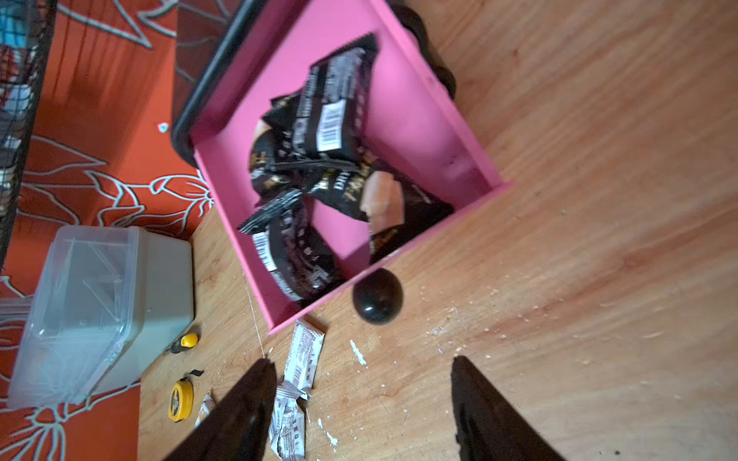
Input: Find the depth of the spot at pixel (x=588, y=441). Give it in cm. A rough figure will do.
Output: approximately 16 cm
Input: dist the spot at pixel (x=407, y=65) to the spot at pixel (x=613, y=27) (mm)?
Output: approximately 170 mm
